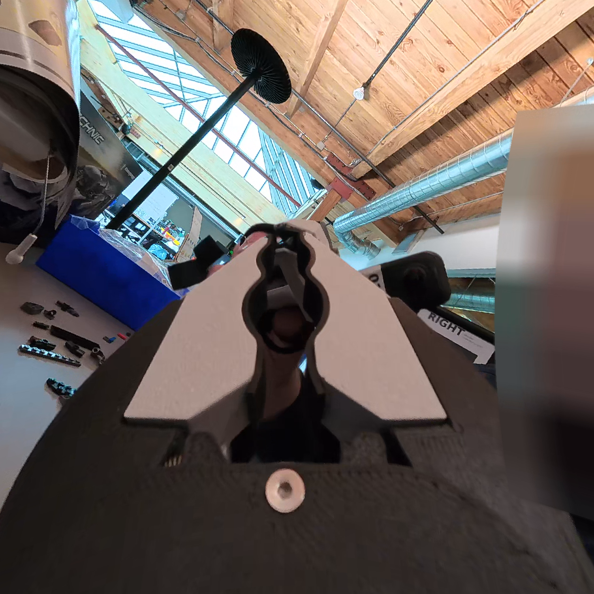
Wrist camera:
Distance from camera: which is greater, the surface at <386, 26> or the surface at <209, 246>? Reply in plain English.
The surface at <386, 26> is further.
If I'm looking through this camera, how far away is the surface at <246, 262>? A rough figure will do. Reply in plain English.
It's 0.1 m away.
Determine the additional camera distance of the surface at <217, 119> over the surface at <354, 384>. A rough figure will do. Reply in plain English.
The gap is 1.5 m.
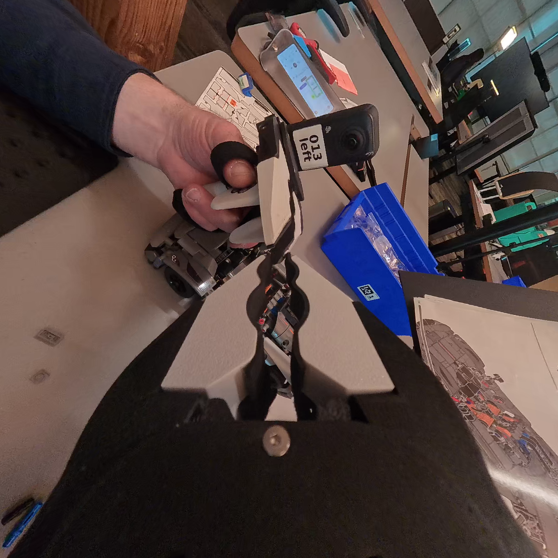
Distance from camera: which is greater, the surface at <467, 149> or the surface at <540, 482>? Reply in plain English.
The surface at <467, 149> is further.
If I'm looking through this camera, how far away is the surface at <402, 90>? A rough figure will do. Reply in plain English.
It's 1.3 m away.
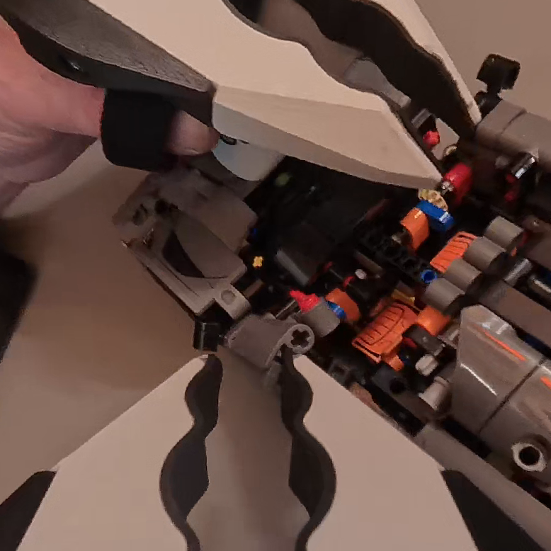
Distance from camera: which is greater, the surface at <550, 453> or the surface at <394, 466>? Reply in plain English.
The surface at <550, 453> is further.
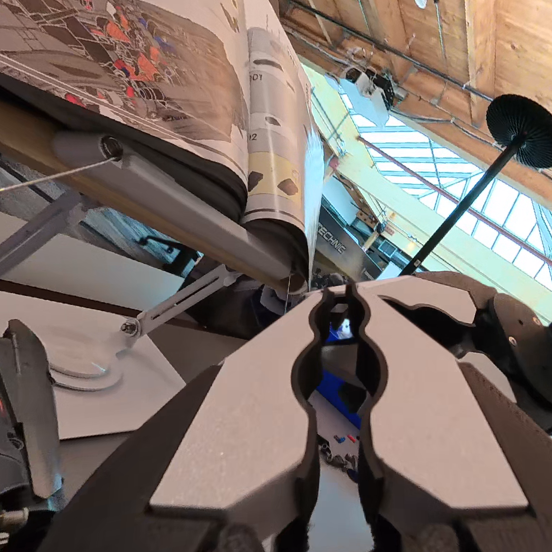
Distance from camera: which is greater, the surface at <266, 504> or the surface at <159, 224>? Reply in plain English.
The surface at <159, 224> is further.
